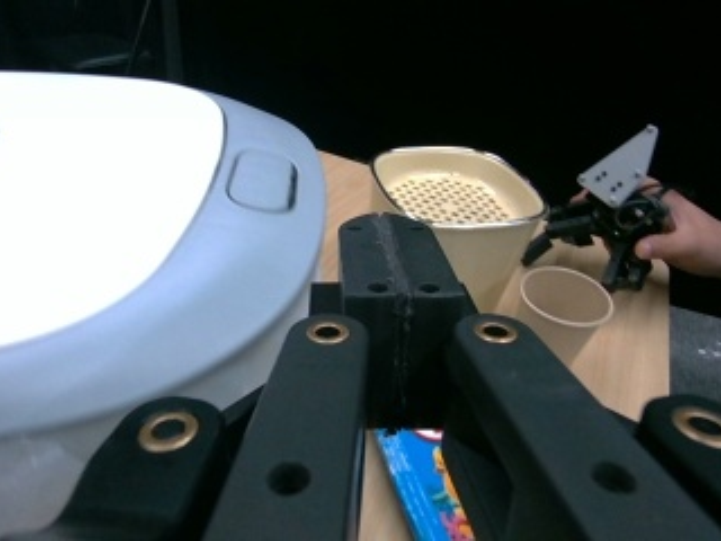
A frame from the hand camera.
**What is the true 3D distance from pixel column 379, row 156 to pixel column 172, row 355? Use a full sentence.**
A straight line from pixel column 379, row 156 to pixel column 172, row 355 would be 37.8 centimeters long.

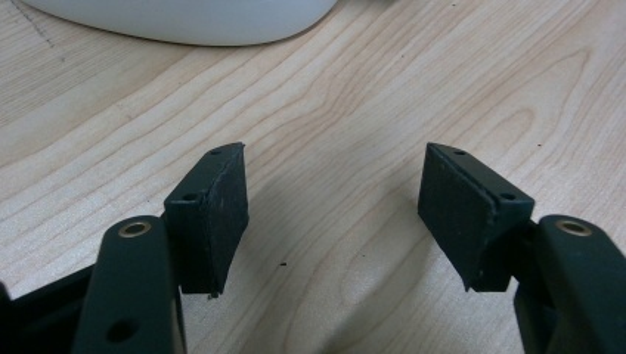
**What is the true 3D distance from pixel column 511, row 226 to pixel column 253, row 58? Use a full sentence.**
A straight line from pixel column 511, row 226 to pixel column 253, row 58 would be 11.6 centimeters long.

